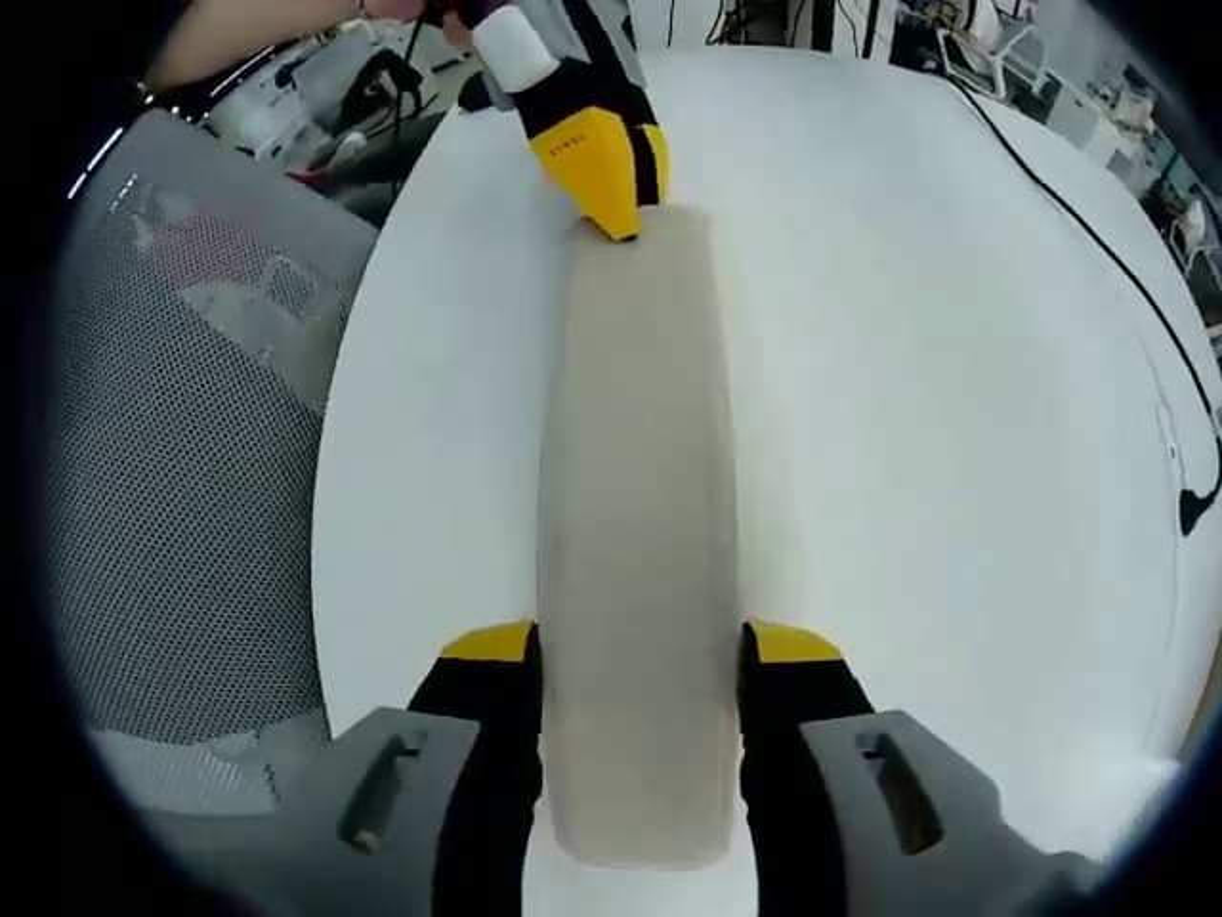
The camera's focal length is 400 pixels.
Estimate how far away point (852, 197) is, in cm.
16.7
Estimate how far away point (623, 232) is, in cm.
13.1
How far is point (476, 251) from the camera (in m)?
0.195
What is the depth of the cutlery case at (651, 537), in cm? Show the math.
Actual size ≈ 5.6 cm
Endpoints: (539, 537), (737, 537)
Size in pixels = 737 - 539 = 198 px
Distance from the camera = focal length × actual size / size in pixels = 400 × 5.6 / 198 = 11.3 cm
